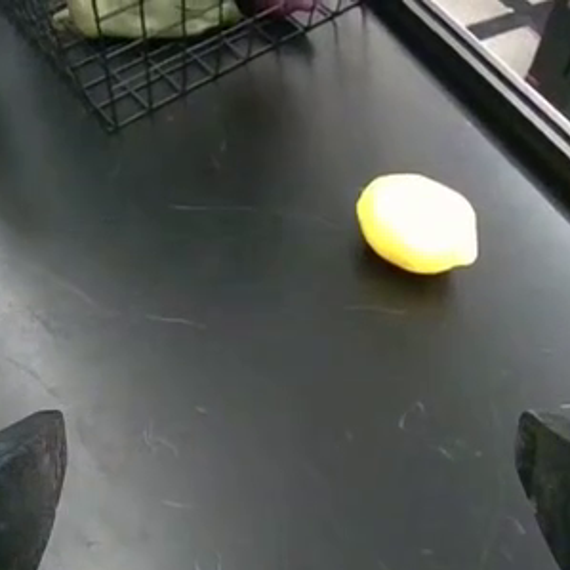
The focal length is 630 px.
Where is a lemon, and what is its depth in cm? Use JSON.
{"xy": [414, 216], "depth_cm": 33.3}
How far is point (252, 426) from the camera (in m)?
0.32
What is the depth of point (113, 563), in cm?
29.1
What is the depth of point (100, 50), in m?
0.47
